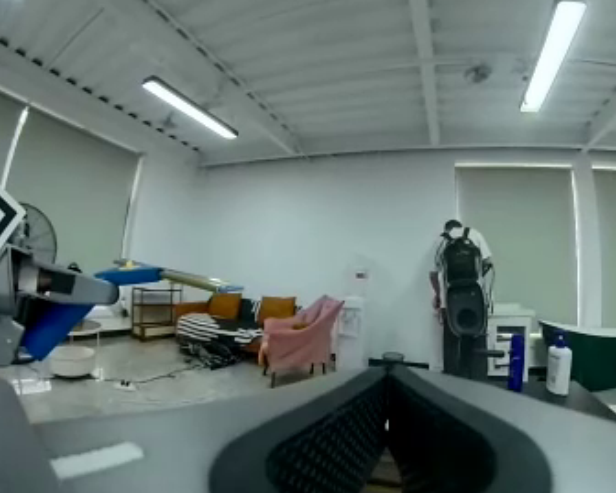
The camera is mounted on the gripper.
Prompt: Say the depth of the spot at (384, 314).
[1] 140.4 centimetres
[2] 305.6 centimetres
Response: 2

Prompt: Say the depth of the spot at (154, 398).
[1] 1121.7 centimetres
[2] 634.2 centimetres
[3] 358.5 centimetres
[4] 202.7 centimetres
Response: 4

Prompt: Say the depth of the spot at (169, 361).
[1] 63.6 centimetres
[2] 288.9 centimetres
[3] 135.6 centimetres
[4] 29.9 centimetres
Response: 2

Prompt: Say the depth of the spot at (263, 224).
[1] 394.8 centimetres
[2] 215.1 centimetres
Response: 1

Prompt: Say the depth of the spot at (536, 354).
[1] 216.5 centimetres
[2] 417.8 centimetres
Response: 1

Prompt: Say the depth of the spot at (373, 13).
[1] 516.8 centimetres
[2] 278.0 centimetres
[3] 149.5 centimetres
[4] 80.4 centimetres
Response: 3

